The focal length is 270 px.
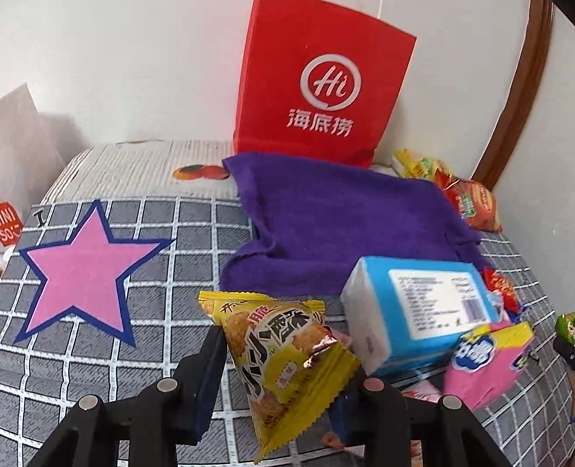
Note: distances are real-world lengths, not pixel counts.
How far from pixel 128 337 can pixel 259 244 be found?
0.132 metres

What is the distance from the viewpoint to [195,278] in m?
0.233

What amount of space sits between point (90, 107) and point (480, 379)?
2.030 feet

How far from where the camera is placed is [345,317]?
0.778 feet

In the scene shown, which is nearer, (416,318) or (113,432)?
(113,432)

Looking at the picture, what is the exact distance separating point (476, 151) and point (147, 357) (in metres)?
0.850

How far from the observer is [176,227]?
10.73 inches

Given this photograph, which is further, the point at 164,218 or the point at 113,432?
the point at 164,218

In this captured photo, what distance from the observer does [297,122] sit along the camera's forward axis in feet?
1.195

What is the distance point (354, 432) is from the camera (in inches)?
2.27

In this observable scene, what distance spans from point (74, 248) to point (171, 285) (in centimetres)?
12.5

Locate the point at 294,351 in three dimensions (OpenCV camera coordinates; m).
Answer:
(0.003, 0.036, 0.077)

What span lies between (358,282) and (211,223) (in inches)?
6.56

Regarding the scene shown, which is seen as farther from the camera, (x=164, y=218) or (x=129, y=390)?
(x=164, y=218)

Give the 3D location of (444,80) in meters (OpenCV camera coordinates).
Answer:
(0.349, -0.348, 0.454)

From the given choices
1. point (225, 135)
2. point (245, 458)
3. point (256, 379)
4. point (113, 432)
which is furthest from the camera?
point (225, 135)

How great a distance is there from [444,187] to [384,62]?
252mm

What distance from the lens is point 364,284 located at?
0.209 m

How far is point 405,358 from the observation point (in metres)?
0.172

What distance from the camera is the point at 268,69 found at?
0.303 meters

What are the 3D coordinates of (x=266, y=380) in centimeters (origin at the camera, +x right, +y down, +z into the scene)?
(-0.6, 4.9, 8.1)

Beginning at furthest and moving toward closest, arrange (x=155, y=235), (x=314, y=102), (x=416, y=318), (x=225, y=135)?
(x=225, y=135), (x=314, y=102), (x=155, y=235), (x=416, y=318)

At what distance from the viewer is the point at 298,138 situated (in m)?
0.383
